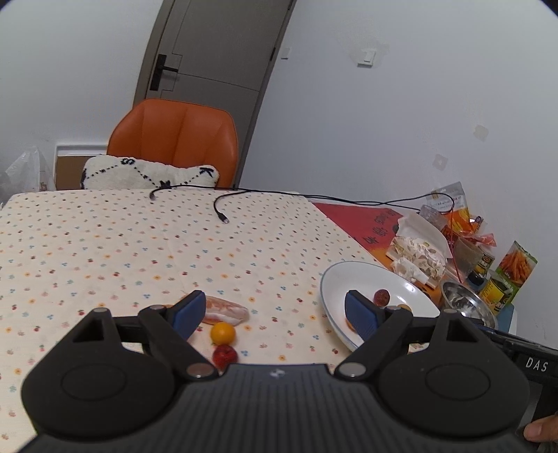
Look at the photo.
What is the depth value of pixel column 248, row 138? Roughly 71.5 inches.
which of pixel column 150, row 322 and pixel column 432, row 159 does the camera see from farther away Pixel column 432, row 159.
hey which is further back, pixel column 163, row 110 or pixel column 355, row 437 Pixel column 163, row 110.
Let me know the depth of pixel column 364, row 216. Roughly 29.1 inches.
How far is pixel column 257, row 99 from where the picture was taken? Roughly 66.0 inches.
